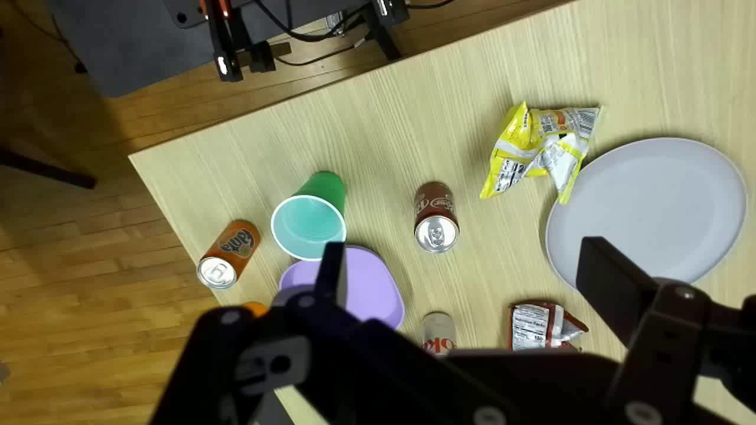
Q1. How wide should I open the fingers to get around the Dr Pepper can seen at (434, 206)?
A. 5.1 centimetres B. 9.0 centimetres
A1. A.

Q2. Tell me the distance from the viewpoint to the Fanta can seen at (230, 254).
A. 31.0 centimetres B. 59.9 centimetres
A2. B.

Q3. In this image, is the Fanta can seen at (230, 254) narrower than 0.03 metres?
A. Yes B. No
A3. B.

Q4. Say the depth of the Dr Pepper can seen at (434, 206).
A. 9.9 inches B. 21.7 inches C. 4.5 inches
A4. B.

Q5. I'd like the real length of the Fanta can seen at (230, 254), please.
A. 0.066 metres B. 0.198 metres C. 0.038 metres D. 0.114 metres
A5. D.

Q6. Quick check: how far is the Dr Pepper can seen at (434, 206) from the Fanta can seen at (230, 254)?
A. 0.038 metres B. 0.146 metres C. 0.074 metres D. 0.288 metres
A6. D.

